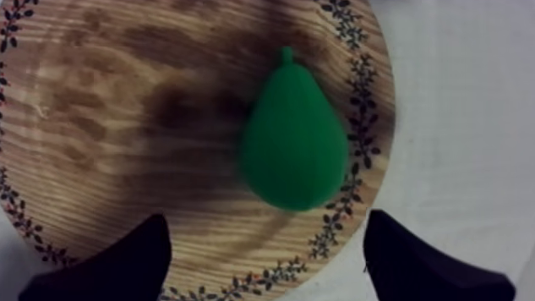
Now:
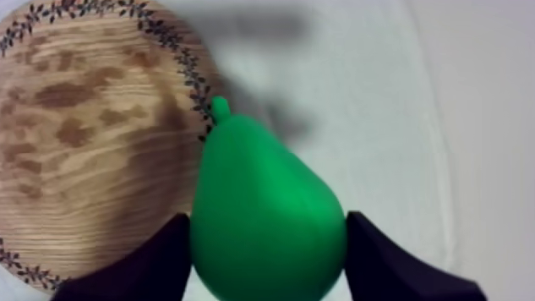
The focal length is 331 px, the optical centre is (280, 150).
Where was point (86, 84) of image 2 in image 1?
[208, 45]
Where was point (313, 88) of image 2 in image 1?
[470, 154]
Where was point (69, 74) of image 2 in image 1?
[188, 21]
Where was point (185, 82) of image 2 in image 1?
[350, 98]
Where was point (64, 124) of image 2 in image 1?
[158, 89]
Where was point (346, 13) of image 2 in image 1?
[528, 82]
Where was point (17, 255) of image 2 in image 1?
[39, 228]
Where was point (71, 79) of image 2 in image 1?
[188, 29]
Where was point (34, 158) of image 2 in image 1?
[97, 118]
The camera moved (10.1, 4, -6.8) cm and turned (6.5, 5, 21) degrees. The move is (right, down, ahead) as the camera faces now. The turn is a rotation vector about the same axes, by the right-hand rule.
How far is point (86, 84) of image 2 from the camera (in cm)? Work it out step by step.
Match in image 1: (208, 45)
Lens distortion: too large to triangulate
Depth by eye ≈ 25.8 cm
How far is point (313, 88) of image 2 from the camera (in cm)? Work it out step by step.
Match in image 1: (470, 154)
Lens distortion: too large to triangulate
Depth by eye ≈ 32.4 cm
